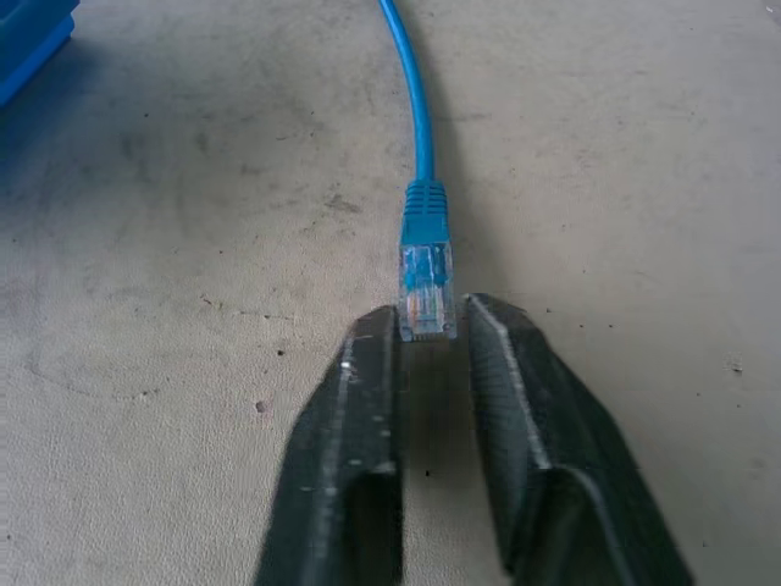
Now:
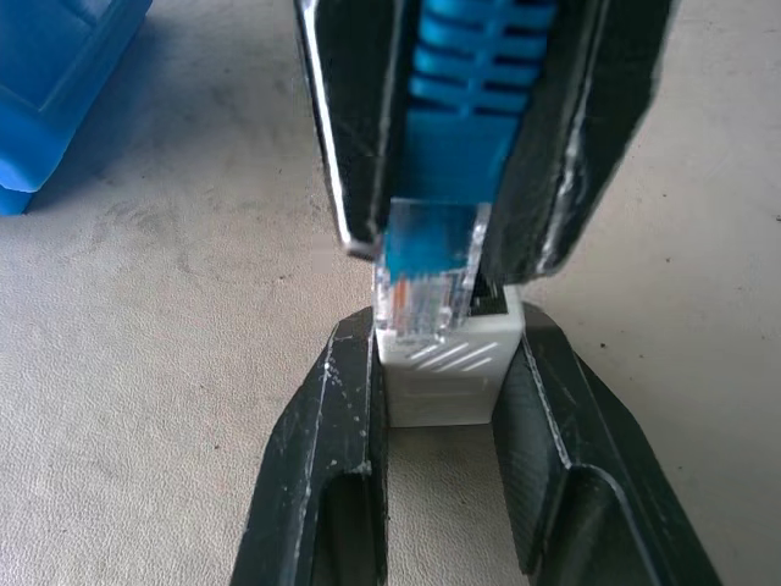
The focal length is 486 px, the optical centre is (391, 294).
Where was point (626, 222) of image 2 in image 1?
hidden
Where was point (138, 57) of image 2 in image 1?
[50, 87]
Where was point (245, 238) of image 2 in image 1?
[115, 335]
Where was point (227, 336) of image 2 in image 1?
[60, 468]
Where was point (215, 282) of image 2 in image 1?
[64, 391]
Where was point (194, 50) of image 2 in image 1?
[116, 85]
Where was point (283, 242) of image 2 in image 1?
[158, 345]
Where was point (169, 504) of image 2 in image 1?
out of view
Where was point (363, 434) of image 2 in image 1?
on the gripper
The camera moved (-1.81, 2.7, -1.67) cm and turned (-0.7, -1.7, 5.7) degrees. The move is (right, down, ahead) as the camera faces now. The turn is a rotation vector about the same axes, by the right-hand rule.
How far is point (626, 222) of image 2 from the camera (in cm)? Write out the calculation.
Same point in image 1: hidden, so can't triangulate
Depth by eye ≈ 12.0 cm
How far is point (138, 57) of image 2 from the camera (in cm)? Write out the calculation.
Same point in image 1: (50, 87)
Lens distortion: small
With the camera's turn undone = (50, 87) rotated by (0.7, 1.7, -5.7) degrees = (51, 118)
Parallax in x = 51 - 138 = -87 px
Pixels from centre = 51 - 391 = -340 px
Depth = (focal length × move right - pixels from centre × move ahead) / parallax = (486 × (-1.81) - (-340) × (-1.67)) / (-87) = (-879.66 - 567.8) / (-87) = -1447.46 / (-87) = 16.6 cm
